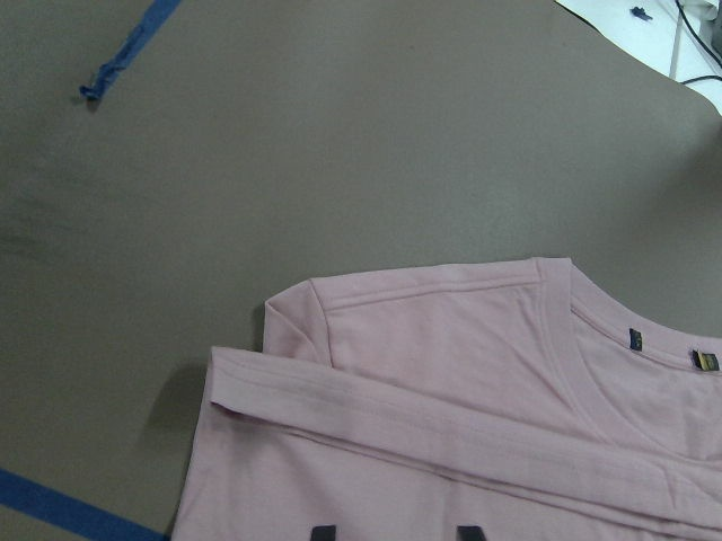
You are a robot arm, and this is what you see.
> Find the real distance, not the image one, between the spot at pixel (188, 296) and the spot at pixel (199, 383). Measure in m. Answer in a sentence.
The distance of the spot at pixel (188, 296) from the spot at pixel (199, 383) is about 0.036 m.
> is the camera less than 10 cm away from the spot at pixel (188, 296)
no
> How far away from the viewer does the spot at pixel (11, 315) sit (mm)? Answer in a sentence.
Looking through the camera, the spot at pixel (11, 315) is about 192 mm away.
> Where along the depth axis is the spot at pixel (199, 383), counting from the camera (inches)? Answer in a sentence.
In this image, the depth of the spot at pixel (199, 383) is roughly 8.2 in.
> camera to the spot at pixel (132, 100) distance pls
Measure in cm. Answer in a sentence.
In camera coordinates, the spot at pixel (132, 100) has a depth of 23.5 cm.
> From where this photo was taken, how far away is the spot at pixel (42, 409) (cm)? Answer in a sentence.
The estimated depth of the spot at pixel (42, 409) from the camera is 18.6 cm.
